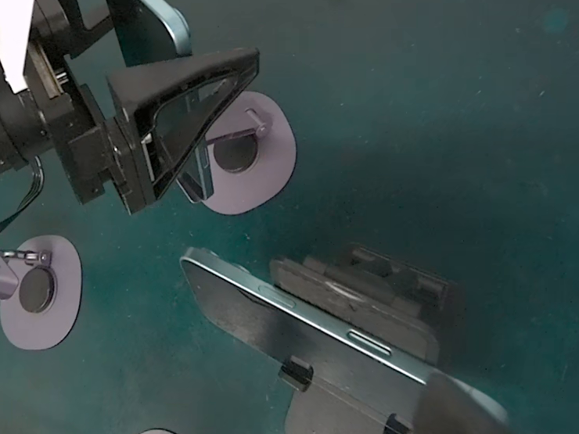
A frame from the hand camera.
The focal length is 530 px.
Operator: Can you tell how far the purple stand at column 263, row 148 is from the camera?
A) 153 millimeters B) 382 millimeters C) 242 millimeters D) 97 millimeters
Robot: B) 382 millimeters
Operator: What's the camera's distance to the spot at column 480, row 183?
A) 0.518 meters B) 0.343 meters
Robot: B) 0.343 meters
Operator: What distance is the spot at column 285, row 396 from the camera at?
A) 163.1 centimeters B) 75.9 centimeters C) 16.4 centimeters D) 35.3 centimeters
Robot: D) 35.3 centimeters
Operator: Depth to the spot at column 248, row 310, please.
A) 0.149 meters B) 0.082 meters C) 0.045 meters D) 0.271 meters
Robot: D) 0.271 meters
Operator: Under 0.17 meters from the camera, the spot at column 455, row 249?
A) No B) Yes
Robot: A) No
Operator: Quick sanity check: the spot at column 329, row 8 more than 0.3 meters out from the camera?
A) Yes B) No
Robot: A) Yes
